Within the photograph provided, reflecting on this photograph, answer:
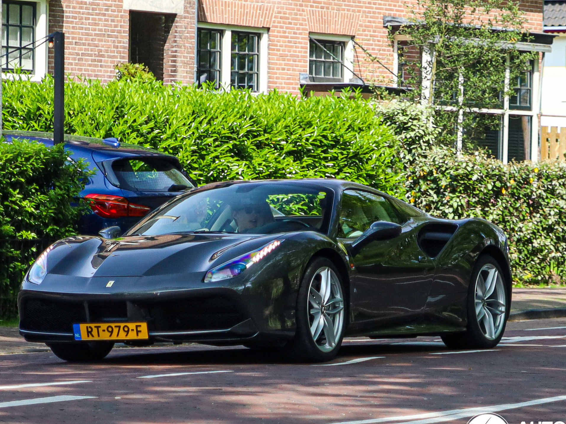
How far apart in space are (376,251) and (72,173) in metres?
4.33

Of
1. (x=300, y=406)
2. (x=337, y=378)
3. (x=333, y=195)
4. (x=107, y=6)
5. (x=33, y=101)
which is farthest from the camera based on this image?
(x=107, y=6)

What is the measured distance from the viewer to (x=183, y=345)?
35.8ft

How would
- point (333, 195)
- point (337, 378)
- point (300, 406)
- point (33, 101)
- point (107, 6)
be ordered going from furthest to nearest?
point (107, 6)
point (33, 101)
point (333, 195)
point (337, 378)
point (300, 406)

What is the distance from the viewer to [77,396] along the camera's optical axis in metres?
6.33

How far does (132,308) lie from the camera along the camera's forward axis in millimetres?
7746

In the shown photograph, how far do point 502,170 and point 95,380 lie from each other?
12.8 metres

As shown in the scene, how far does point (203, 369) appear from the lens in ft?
25.9

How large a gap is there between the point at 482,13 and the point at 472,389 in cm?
1729

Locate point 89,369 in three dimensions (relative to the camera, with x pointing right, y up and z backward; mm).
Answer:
(-1359, -1106, -7995)

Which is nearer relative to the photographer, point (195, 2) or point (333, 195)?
point (333, 195)

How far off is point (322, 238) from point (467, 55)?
50.5ft

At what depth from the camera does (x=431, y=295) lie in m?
9.51

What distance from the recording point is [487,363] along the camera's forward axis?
8706 millimetres

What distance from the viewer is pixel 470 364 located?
28.1 ft

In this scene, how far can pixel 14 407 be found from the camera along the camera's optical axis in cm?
594

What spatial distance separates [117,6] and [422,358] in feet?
49.5

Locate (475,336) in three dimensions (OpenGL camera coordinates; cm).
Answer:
(168, -108, -997)

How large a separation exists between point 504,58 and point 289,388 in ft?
58.0

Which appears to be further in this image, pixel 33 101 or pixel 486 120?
pixel 486 120

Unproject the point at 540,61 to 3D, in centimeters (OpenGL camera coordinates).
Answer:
(676, 396, -3000)

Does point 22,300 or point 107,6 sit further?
point 107,6

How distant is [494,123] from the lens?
24.4m
